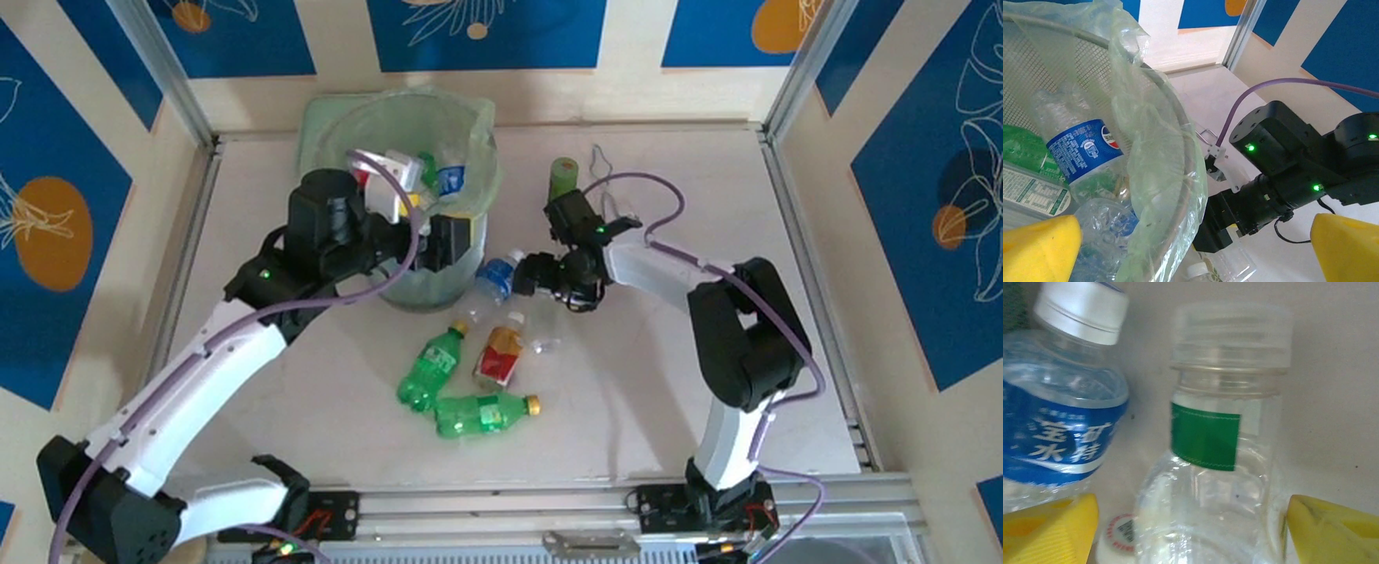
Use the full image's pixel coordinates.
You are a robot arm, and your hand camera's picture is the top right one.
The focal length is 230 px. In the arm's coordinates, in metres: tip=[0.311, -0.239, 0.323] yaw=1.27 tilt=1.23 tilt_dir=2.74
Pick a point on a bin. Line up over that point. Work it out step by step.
Bin: pixel (1038, 58)
Where the gripper would land: (1179, 250)
Error right in the image: about -0.140 m
Error up in the image: about 0.169 m
Image right, in the arm's axes = (cos(yaw), sin(yaw)) = (cos(1.27), sin(1.27)) = (0.296, 0.955)
Image up, in the arm's axes = (-sin(yaw), cos(yaw)) = (-0.955, 0.296)
Move = error right * image right + error up * image up = -0.140 * (0.296, 0.955) + 0.169 * (-0.955, 0.296) = (-0.203, -0.084) m
Goal = tip + move = (0.311, -0.239) + (-0.203, -0.084) = (0.108, -0.323) m
Length of the move = sqrt((-0.203)^2 + (-0.084)^2) = 0.220 m
Lined up before moving (within 0.02 m)? 0.220 >= 0.02, so no
